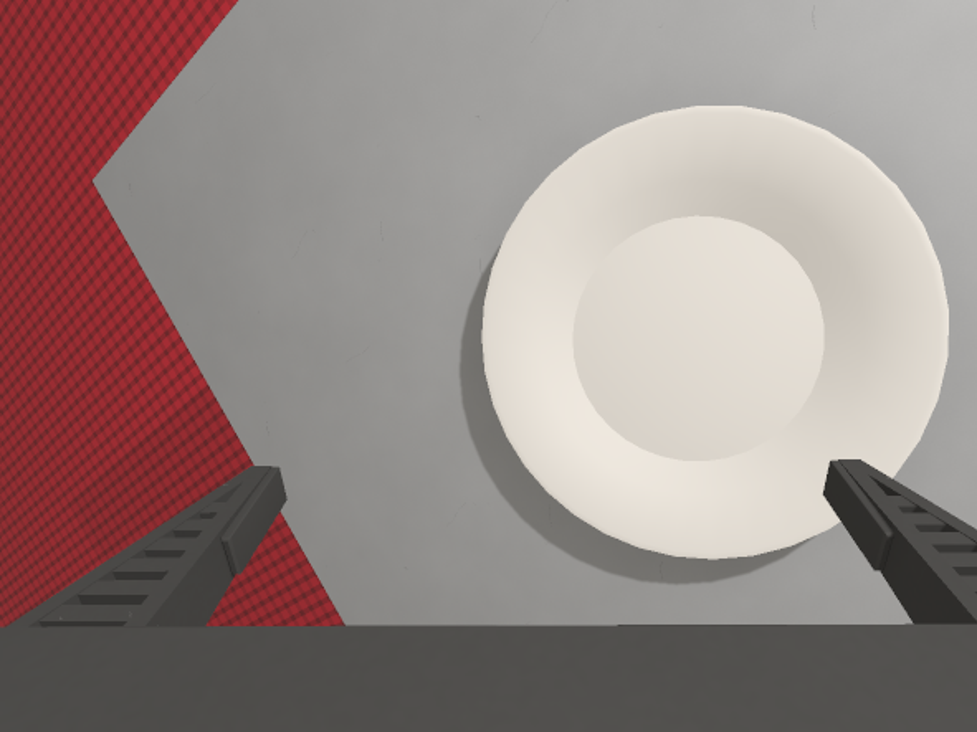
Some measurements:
(1) The plate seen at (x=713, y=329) left of the gripper? (yes/no)
Solution: no
(2) How far away along the pointing direction is the plate from the gripper fingertips in centimeters? Roughly is fine. Number only.
Solution: 21
(3) Tell me if point (x=976, y=369) is further right than the fingers. (yes/no)
Solution: yes
(4) How much should the hand move in the plane normal to the approach direction to point right at point (x=354, y=114) in centimeters? Roughly is fine. Number only. Count right and up as positive.
Solution: -11, 4
(5) Do we move right or left to line up with point (x=313, y=291)?
Solution: left
(6) How much reach is still needed along the approach axis to get level with point (x=313, y=291) in centimeters? Roughly is fine. Number only.
Solution: 29
